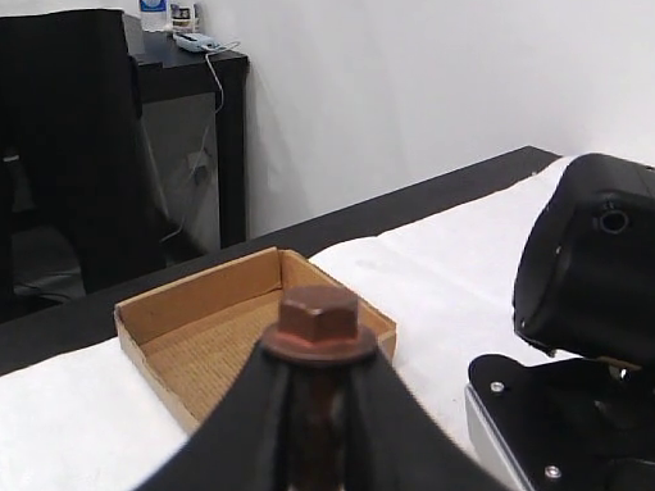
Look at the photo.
point (451, 207) rearward offset from point (317, 485) ... 24.4 inches.
Distance (the upright bolt @ (317, 318), point (451, 207)) ... 25.4 inches.
camera depth of the upright bolt @ (317, 318) ... 4.1 inches.
